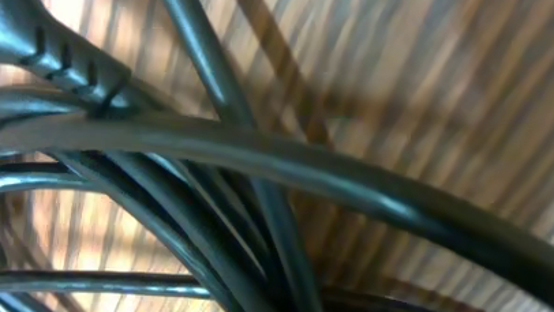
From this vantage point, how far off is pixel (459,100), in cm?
Around 6.4 centimetres
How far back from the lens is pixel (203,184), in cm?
Around 7.4 centimetres
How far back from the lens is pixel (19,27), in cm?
Around 6.5 centimetres
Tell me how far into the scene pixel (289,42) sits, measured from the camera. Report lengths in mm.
Around 70 millimetres
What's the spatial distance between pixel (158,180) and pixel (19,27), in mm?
Around 29 millimetres
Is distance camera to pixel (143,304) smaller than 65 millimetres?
No
